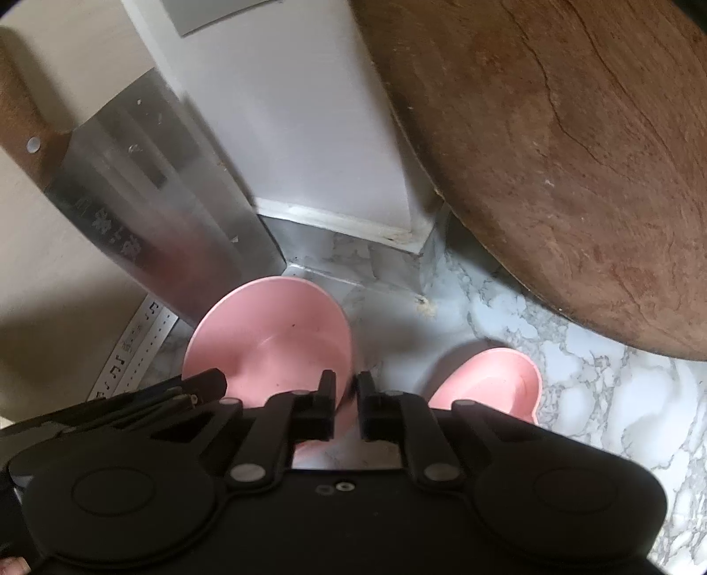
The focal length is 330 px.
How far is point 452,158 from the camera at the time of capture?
115 mm

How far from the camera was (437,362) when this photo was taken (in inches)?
8.27

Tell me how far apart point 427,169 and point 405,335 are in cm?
12.7

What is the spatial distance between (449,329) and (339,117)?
0.152 metres

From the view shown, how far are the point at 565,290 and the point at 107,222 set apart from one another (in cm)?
26.2

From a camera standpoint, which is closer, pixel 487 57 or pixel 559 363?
pixel 487 57

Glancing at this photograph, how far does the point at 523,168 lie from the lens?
10.4 cm

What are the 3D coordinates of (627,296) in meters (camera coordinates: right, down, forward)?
(0.155, -0.002, 0.132)

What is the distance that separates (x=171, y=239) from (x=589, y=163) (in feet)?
0.736

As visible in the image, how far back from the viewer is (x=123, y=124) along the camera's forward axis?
5.09 inches

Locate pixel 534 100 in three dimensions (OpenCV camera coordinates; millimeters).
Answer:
(59, -63, 77)

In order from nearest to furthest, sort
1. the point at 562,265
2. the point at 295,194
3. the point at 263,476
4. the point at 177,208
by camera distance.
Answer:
the point at 263,476, the point at 562,265, the point at 177,208, the point at 295,194

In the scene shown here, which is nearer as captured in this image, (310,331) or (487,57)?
(487,57)

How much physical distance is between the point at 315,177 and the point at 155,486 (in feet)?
0.600

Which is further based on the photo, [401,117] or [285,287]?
[285,287]

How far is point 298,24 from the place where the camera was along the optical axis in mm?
101

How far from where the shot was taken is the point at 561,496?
43mm

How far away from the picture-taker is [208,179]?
0.192m

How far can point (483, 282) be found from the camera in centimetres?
22.9

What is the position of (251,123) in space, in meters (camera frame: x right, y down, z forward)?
(-0.056, -0.105, 0.169)

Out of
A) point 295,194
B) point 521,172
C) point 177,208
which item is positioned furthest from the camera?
point 295,194

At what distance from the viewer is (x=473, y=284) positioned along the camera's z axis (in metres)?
0.231

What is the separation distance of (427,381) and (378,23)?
195mm
